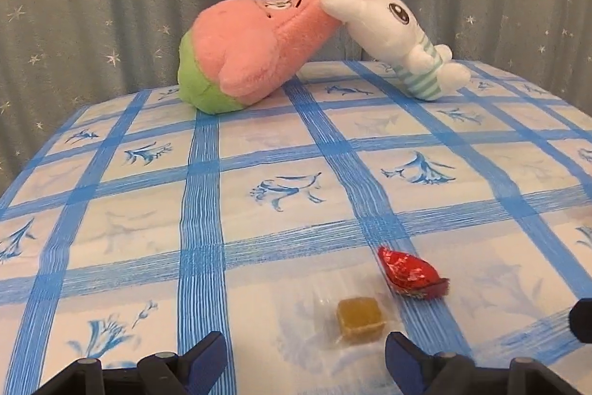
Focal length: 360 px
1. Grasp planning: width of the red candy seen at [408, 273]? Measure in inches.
0.8 in
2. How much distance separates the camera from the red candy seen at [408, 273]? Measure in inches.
6.9 in
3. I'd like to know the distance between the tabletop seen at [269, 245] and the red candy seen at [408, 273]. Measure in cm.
8.7 cm
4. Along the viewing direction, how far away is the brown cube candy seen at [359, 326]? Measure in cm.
16.5 cm
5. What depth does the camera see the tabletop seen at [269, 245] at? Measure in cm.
21.8 cm
